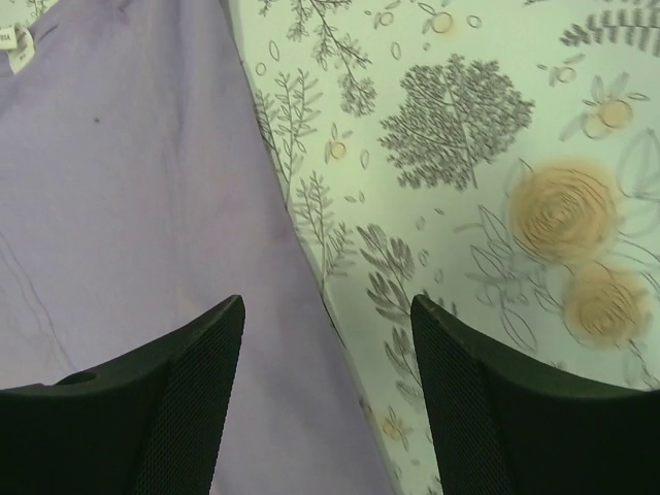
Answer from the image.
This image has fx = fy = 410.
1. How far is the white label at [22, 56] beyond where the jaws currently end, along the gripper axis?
187 millimetres
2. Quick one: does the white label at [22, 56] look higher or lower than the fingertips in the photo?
Higher
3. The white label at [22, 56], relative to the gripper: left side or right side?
Left
